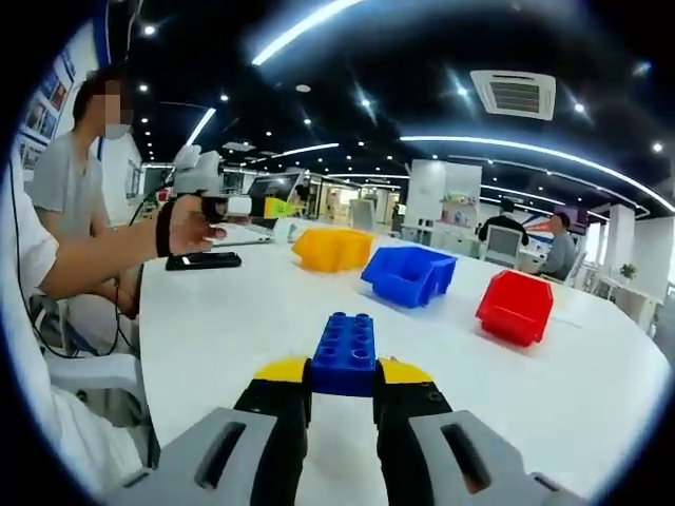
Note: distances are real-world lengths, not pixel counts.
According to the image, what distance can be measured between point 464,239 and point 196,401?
3352mm

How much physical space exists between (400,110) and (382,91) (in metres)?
0.570

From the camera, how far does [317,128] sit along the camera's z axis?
4.048 m

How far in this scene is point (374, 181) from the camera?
192.84 inches

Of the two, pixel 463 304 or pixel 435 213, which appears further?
pixel 435 213

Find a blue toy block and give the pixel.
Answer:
[346, 354]

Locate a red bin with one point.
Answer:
(514, 307)

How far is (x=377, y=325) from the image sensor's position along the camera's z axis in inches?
11.13

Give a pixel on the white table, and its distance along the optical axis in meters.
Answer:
[264,316], 0.266 meters

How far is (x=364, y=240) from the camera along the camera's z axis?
522mm

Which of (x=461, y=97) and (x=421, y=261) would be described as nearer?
(x=421, y=261)

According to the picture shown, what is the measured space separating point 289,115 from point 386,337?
441.9 centimetres

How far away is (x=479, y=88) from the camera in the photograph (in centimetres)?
150.9

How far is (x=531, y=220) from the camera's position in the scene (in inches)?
156.56

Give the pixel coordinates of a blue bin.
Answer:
(407, 275)

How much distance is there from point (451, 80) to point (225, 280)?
9.969 feet

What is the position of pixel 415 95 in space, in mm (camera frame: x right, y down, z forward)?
(1029, -2258, 2418)

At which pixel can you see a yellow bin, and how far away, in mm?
(331, 249), 473 mm

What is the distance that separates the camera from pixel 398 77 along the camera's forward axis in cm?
208.9

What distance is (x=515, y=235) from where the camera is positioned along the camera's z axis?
6.416 ft

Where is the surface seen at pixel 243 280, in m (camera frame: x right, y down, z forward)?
(-0.176, 0.046, 0.367)

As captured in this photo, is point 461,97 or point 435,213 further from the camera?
point 435,213
